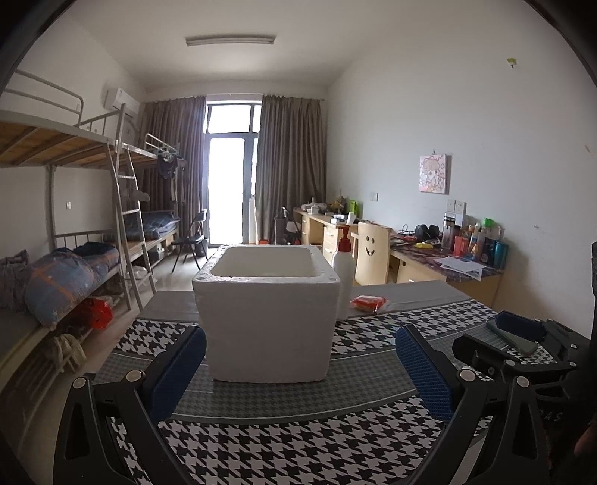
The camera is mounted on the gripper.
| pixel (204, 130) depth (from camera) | 10 ft |
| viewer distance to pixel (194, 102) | 10 ft |
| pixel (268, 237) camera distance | 13 ft |
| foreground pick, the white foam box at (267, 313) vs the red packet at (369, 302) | the white foam box |
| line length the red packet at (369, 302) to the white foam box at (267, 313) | 1 ft |
